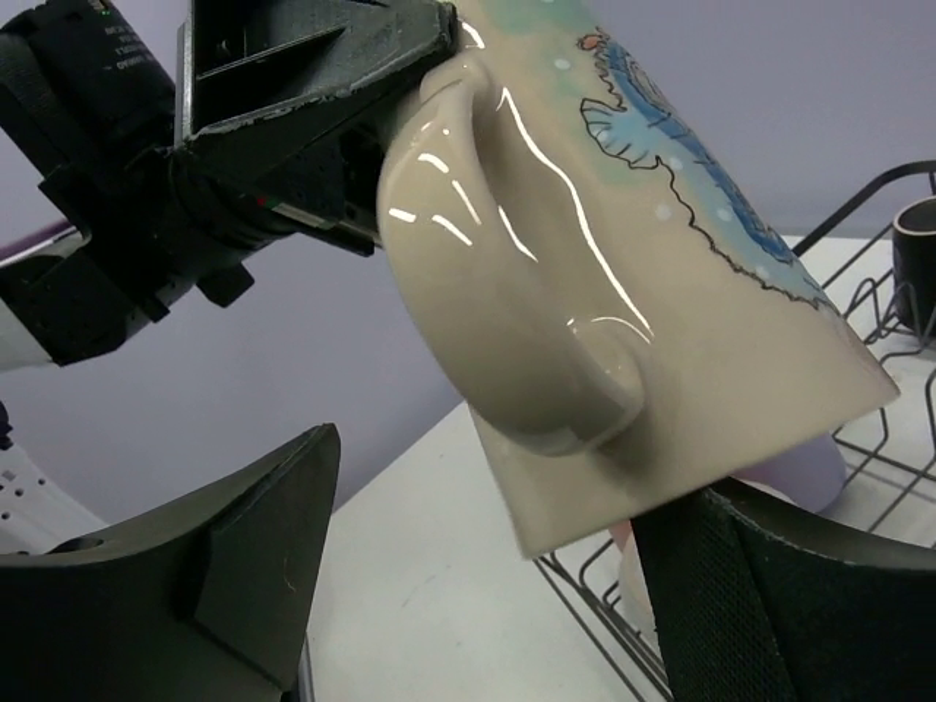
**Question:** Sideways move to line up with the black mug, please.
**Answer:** Right by 29.9 cm.

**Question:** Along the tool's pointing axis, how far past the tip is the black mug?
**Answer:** 23.8 cm.

